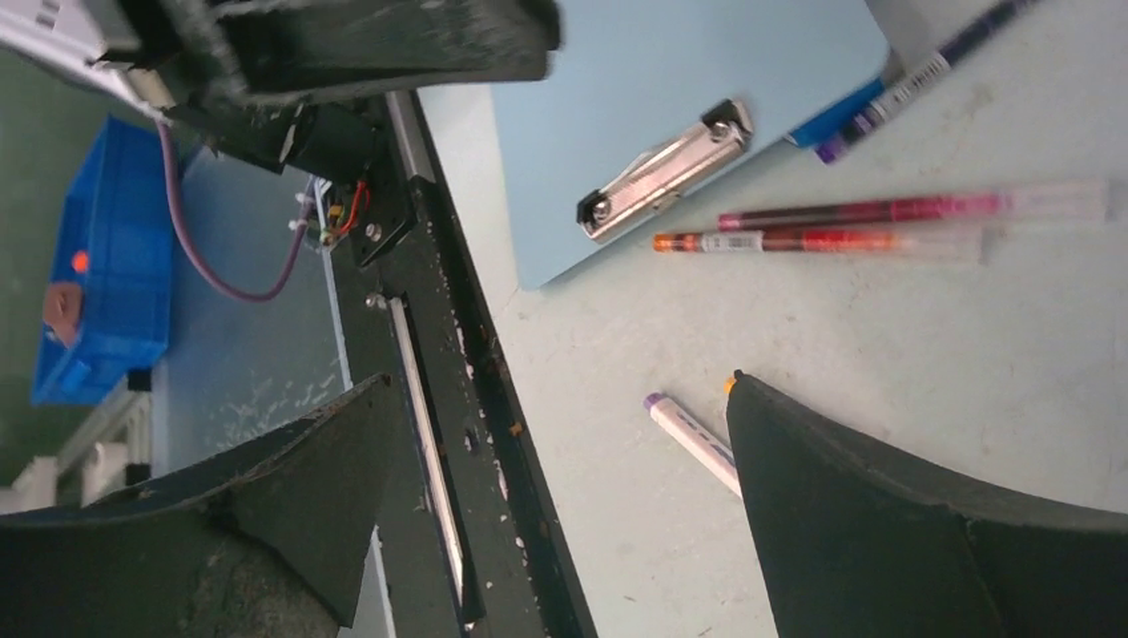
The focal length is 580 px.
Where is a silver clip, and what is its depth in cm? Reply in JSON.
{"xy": [687, 158], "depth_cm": 27.9}
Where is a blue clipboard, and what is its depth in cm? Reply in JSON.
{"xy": [660, 60], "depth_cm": 31.1}
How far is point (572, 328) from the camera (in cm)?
33.2
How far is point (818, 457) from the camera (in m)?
0.095
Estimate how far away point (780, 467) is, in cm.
11.2
